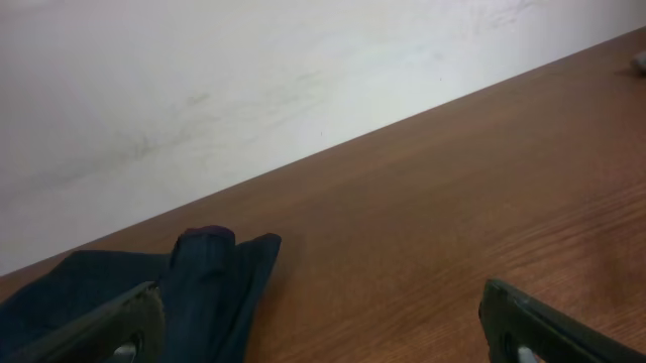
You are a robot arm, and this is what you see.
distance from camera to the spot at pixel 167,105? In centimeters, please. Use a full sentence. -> From where the picture was taken, the spot at pixel 167,105 is about 54.8 cm away.
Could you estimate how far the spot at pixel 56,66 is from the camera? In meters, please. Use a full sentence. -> From where the picture was taken, the spot at pixel 56,66 is about 0.488 m away.
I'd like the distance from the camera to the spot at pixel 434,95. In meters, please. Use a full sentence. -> The estimated depth of the spot at pixel 434,95 from the camera is 0.670 m.
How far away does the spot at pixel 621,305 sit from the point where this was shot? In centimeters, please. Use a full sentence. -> Looking through the camera, the spot at pixel 621,305 is about 24.1 cm away.
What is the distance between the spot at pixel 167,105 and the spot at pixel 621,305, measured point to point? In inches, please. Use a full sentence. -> The distance of the spot at pixel 167,105 from the spot at pixel 621,305 is about 24.2 in.
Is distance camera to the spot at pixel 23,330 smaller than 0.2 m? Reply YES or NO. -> NO
